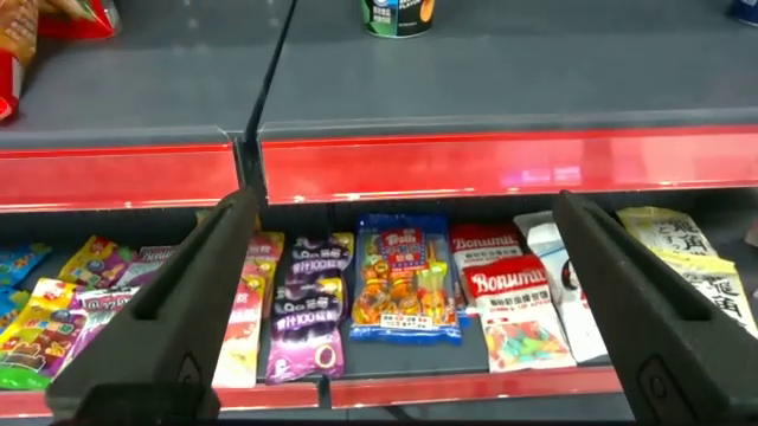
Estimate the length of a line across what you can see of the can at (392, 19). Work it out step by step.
Real size: about 5.9 cm
Edge pixels: (364, 19), (431, 19)
Size in the image = 431 - 364 = 67 px
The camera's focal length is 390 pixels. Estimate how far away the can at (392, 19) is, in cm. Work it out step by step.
Distance from the camera = focal length * real size / size in the image = 390 * 5.9 / 67 = 34.3 cm
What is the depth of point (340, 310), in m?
0.60
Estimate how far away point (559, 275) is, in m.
0.60
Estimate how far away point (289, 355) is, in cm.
55.2
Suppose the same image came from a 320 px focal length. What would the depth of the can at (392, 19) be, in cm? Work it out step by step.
Distance from the camera = focal length * real size / size in the image = 320 * 5.9 / 67 = 28.2 cm
